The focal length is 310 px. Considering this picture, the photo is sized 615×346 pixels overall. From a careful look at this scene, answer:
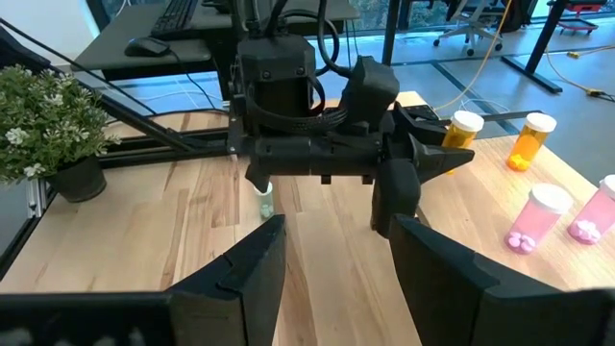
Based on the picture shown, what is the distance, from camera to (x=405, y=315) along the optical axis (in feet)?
1.25

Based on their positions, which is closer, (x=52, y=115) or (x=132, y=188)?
(x=52, y=115)

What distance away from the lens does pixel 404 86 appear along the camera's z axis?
2.68 m

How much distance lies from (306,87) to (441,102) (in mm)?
2468

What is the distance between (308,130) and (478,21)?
3727 millimetres

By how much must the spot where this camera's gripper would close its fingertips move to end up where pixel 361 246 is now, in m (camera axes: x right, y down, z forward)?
(0.060, 0.090, 0.348)

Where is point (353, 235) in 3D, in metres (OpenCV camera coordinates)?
(0.059, 0.096, 0.472)

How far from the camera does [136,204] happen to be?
52.3 cm

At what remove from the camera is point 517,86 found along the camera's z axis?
8.742 feet

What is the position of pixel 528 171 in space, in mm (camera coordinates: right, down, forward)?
(244, -1, 353)

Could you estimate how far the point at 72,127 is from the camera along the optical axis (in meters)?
0.43

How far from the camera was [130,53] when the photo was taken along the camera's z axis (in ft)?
2.74

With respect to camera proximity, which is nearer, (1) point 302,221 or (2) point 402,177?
(2) point 402,177

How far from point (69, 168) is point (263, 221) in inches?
12.03

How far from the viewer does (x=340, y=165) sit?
11.95 inches

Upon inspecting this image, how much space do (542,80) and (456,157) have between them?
3.14 m

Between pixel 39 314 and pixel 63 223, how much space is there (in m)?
0.59

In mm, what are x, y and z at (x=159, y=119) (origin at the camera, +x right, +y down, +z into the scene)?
(-363, -124, 725)

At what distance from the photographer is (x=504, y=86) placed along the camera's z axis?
267.0cm

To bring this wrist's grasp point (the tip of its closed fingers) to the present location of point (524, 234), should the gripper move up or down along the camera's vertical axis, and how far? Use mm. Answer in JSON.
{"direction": "down", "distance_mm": 35}

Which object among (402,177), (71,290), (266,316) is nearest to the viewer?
(266,316)

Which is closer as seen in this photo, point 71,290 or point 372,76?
point 372,76

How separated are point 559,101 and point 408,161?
2.95m

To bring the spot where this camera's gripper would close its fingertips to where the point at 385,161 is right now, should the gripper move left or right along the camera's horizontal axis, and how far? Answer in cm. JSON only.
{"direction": "right", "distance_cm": 5.1}

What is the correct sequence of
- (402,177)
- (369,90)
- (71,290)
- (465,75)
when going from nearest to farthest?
(402,177) → (369,90) → (71,290) → (465,75)

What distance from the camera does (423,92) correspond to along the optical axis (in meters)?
2.58

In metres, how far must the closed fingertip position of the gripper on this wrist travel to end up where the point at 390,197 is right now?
0.14
